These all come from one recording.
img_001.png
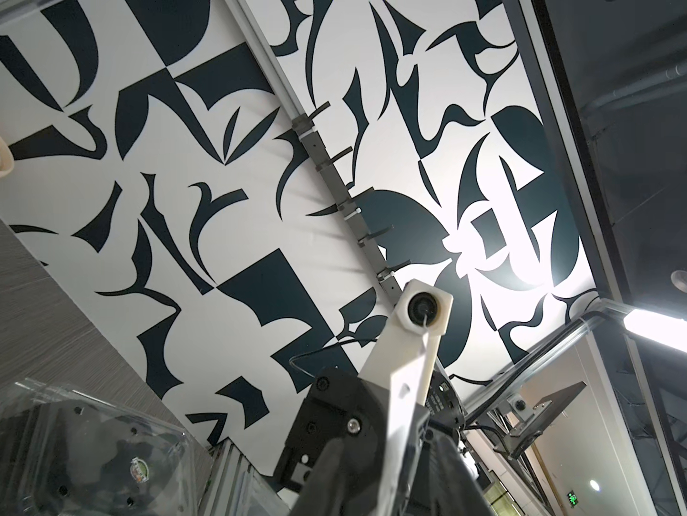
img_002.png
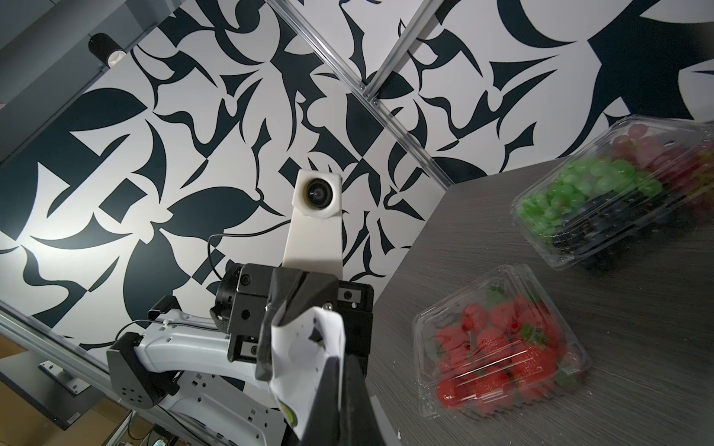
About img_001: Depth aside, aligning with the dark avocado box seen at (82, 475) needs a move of 265 millimeters to the left and 184 millimeters down.
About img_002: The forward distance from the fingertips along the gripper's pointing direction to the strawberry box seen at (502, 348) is 154 millimeters.
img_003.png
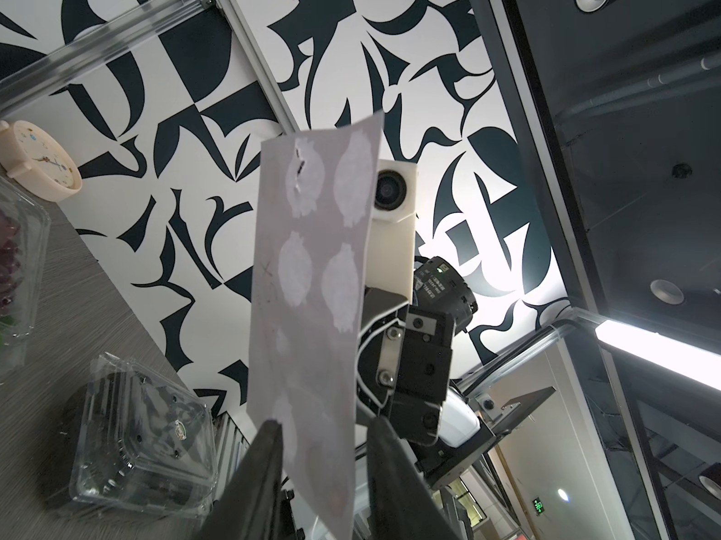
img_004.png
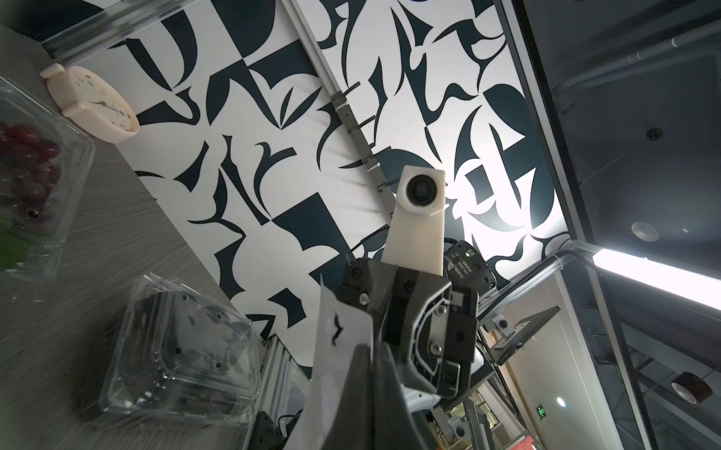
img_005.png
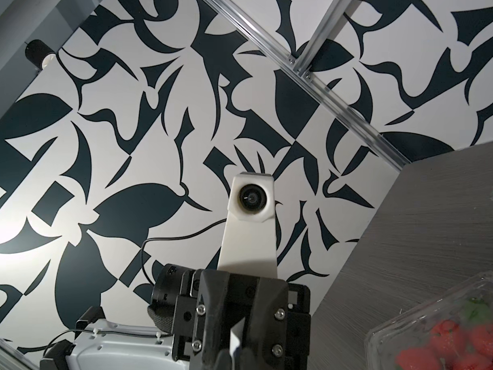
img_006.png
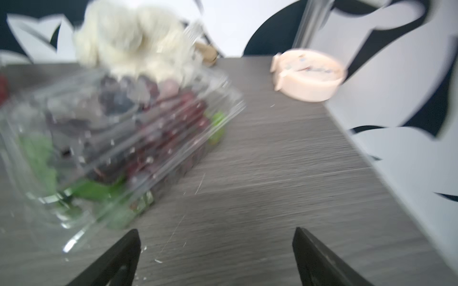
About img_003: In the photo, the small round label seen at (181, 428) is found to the left of the gripper.
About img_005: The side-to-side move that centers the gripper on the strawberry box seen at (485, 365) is 248 millimeters to the right.
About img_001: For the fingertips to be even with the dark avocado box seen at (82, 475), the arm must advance 114 millimeters.
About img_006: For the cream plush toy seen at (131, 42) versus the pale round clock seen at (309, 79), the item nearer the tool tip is the cream plush toy.
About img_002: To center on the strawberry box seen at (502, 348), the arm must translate right.
